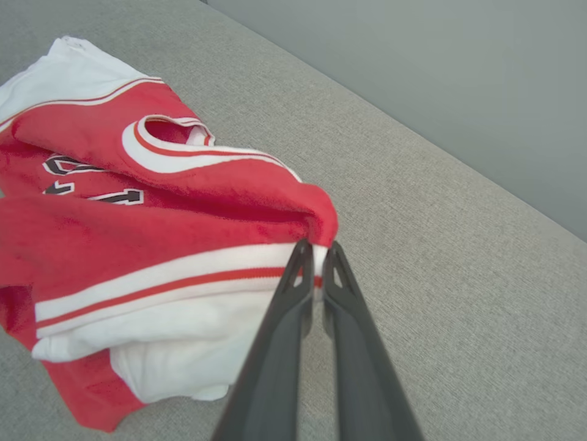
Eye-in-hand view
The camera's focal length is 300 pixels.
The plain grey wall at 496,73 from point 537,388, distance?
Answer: 0.354 metres
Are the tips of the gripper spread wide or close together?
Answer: Close together
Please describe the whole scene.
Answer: A bunched-up red garment with white bands and dark, white-edged lettering lies on the left of a speckled grey surface. Two dark gripper fingers reach in from the bottom and hold one end of it. The right side of the surface is empty, and a plain grey wall or panel rises behind it.
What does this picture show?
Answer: A dark two-fingered gripper is pinching the edge of a crumpled red and white garment on a grey surface.
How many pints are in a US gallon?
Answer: 8 pints
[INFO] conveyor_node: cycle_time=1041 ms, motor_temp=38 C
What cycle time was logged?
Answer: 1041 ms
